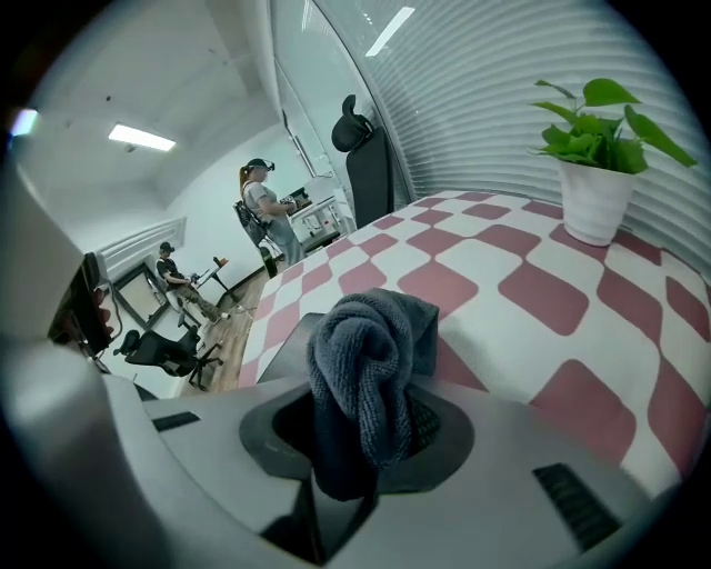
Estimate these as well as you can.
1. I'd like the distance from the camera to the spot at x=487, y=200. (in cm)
29.1cm
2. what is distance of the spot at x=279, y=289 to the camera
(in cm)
35.3cm
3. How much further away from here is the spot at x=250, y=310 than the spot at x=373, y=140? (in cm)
178.8cm
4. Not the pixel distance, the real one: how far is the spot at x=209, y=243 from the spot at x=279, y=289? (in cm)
394.8cm
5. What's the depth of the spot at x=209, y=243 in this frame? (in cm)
281.9cm
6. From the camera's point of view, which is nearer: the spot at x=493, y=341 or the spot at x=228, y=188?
the spot at x=493, y=341
